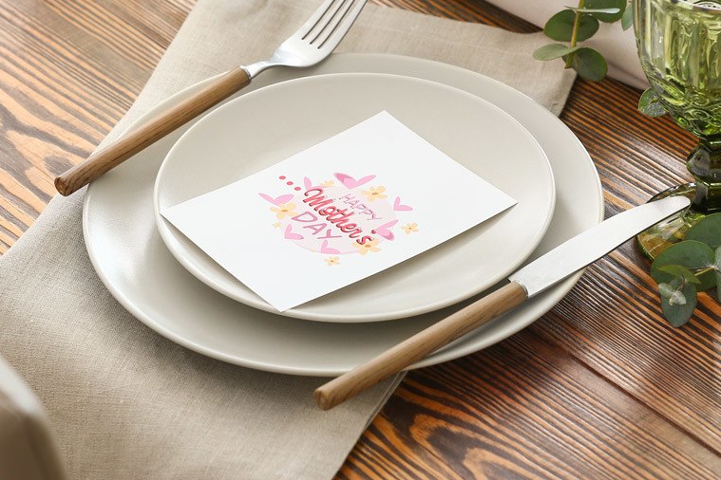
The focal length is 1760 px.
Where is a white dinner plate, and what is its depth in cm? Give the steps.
Pixel: (314, 341)
Edge pixels: (109, 290), (597, 190)
Apparent size = √((597 − 109)² + (290 − 190)²) = 498 px
Actual size ≈ 25.3 cm
Distance from the camera = focal length × actual size / apparent size = 1760 × 25.3 / 498 = 89.4 cm
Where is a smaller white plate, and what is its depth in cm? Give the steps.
Pixel: (331, 115)
Edge pixels: (163, 162), (550, 207)
Apparent size = √((550 − 163)² + (207 − 162)²) = 390 px
Actual size ≈ 20.9 cm
Distance from the camera = focal length × actual size / apparent size = 1760 × 20.9 / 390 = 94.3 cm
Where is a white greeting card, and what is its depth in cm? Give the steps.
Pixel: (336, 211)
Edge pixels: (193, 241), (483, 179)
Apparent size = √((483 − 193)² + (241 − 179)²) = 297 px
Actual size ≈ 15.5 cm
Distance from the camera = focal length × actual size / apparent size = 1760 × 15.5 / 297 = 91.9 cm
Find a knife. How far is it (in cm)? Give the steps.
Pixel: (502, 298)
Edge pixels: (318, 404), (681, 195)
Apparent size = √((681 − 318)² + (404 − 195)²) = 419 px
Actual size ≈ 20.3 cm
Distance from the camera = focal length × actual size / apparent size = 1760 × 20.3 / 419 = 85.3 cm
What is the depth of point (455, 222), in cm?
90.4
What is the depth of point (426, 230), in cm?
90.1
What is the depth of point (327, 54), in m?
1.040
